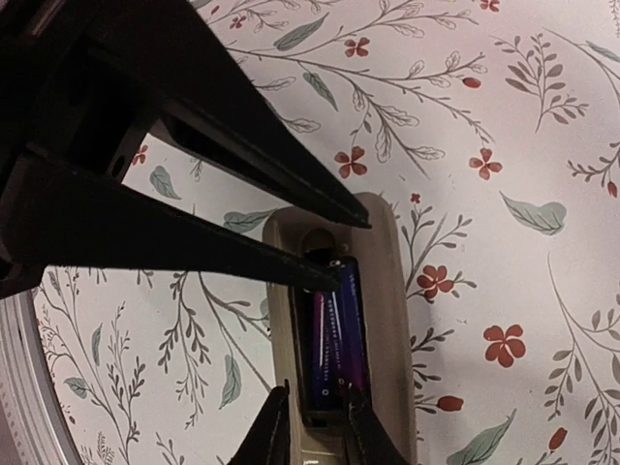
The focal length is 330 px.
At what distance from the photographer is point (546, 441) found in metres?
0.09

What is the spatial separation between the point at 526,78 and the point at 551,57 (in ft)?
0.07

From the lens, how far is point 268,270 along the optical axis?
0.07 m

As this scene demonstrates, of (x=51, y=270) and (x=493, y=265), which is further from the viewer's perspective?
(x=51, y=270)

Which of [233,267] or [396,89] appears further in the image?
[396,89]

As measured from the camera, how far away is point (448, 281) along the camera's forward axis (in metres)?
0.11

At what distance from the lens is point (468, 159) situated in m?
0.12

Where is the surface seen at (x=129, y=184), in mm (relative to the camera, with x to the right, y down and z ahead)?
(-112, -28, 181)

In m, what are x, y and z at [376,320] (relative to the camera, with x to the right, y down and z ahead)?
(0.020, 0.028, 0.099)

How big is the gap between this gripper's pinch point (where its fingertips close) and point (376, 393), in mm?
19

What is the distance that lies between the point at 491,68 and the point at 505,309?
0.335ft

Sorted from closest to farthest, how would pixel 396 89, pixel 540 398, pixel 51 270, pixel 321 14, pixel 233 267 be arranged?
pixel 233 267 → pixel 540 398 → pixel 396 89 → pixel 321 14 → pixel 51 270

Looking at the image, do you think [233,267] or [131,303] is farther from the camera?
[131,303]

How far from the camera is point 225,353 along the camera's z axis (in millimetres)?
137

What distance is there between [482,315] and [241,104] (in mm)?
103

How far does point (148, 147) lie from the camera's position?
18.0 centimetres

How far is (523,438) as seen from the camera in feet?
0.29

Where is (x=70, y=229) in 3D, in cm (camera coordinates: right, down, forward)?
(-4.2, 0.0, 4.7)

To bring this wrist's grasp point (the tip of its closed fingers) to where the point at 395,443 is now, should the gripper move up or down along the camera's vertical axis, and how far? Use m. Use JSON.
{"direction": "down", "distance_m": 0.018}

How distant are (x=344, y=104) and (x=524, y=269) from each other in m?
0.10

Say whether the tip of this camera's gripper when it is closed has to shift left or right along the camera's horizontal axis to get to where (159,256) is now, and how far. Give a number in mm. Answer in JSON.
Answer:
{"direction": "left", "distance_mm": 30}

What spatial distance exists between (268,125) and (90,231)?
0.133 feet

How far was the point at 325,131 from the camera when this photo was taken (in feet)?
0.46

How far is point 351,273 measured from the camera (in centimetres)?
10.1

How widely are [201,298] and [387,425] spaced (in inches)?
3.84

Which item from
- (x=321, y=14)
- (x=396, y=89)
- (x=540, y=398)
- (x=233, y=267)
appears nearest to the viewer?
(x=233, y=267)

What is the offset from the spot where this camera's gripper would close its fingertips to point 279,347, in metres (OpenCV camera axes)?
(-0.012, -0.013, 0.014)
